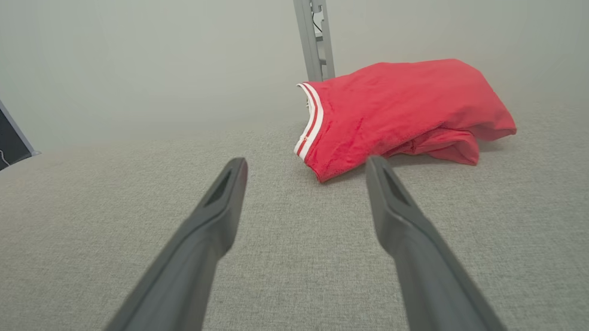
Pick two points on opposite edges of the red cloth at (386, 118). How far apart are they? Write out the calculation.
Real size ≈ 20.2 cm
Edge pixels: (306, 127), (504, 105)
Size in pixels = √((504 - 306)² + (127 - 105)²) = 199 px
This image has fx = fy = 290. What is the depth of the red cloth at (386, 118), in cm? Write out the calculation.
Distance from the camera = focal length × real size / size in pixels = 290 × 20.2 / 199 = 29.4 cm
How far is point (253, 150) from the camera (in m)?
0.390
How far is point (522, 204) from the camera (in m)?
0.231
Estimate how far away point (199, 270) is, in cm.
7.2
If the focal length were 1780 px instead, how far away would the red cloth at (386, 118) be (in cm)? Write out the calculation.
Distance from the camera = focal length × real size / size in pixels = 1780 × 20.2 / 199 = 180.7 cm
